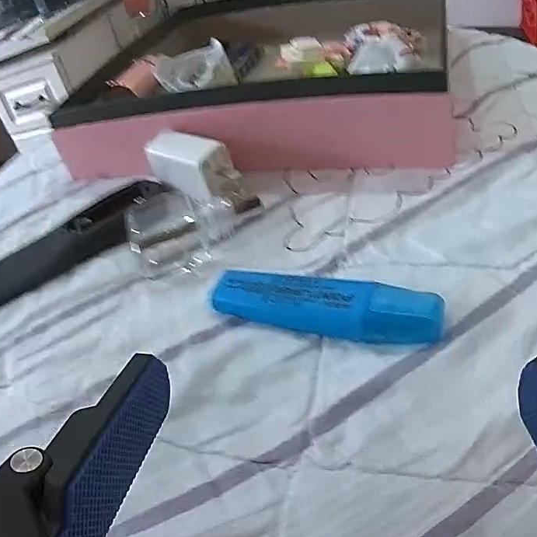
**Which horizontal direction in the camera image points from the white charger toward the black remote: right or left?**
left

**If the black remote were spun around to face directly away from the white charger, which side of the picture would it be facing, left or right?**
left

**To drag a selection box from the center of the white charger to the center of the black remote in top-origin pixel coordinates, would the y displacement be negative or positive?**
positive

